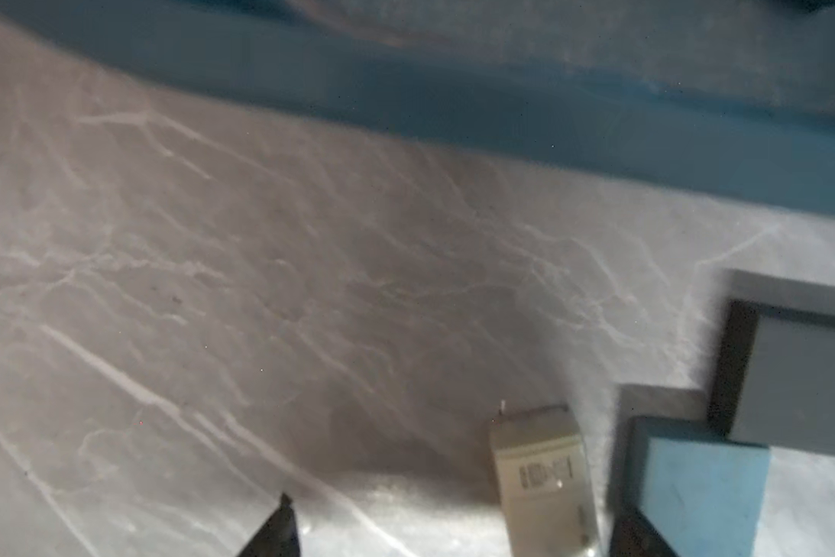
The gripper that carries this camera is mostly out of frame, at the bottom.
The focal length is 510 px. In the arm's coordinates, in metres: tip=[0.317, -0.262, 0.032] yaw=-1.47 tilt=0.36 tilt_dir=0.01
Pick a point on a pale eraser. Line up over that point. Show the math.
Pale eraser: at (551, 524)
Where the gripper would land: (456, 485)
Gap right in the image ≈ 0.018 m
Gap up in the image ≈ -0.002 m
Image right, in the arm's axes = (cos(yaw), sin(yaw)) = (cos(-1.47), sin(-1.47)) = (0.101, -0.995)
Image up, in the arm's axes = (-sin(yaw), cos(yaw)) = (0.995, 0.101)
Move = gap right × image right + gap up × image up = 0.018 × (0.101, -0.995) + (-0.002) × (0.995, 0.101) = (0.000, -0.018) m
Goal = tip + move = (0.317, -0.262) + (0.000, -0.018) = (0.317, -0.280) m
Length of the move = √(0.000² + (-0.018)²) = 0.018 m
Lined up already (within 0.02 m)? 0.018 < 0.02, so yes
